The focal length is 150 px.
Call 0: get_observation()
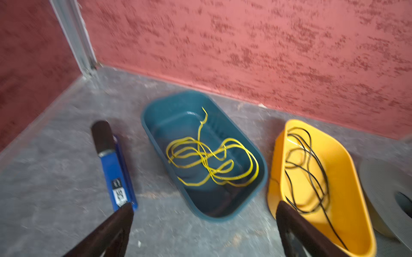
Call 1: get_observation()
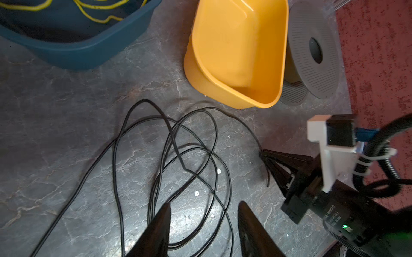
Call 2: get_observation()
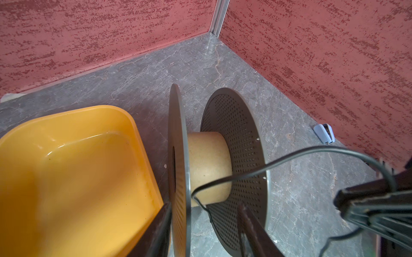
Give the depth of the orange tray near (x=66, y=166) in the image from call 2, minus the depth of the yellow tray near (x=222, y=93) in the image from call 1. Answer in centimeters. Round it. 4
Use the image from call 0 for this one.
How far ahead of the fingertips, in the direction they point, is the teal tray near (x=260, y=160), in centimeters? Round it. 16
